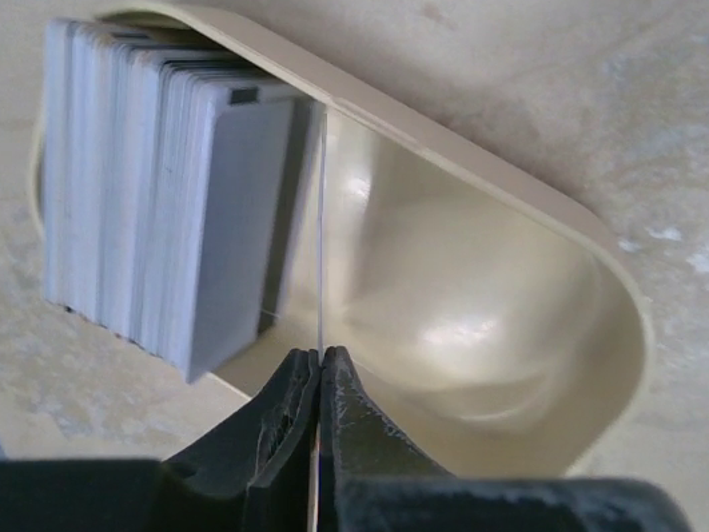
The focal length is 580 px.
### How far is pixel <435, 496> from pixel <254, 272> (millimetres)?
160 millimetres.

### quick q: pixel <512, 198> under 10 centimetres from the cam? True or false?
False.

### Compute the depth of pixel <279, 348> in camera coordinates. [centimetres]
21.3 centimetres.

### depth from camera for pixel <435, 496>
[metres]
0.032 metres.

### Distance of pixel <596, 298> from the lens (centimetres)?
18.1 centimetres.

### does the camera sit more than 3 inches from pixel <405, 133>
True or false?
True.

